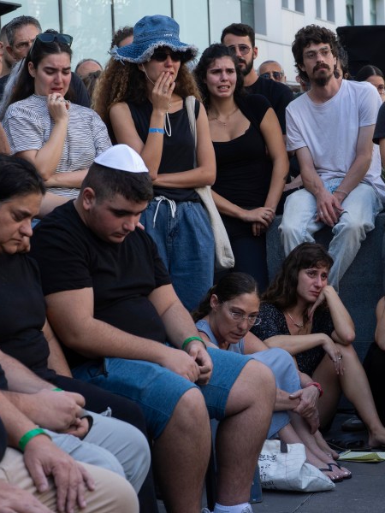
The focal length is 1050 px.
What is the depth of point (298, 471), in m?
5.051
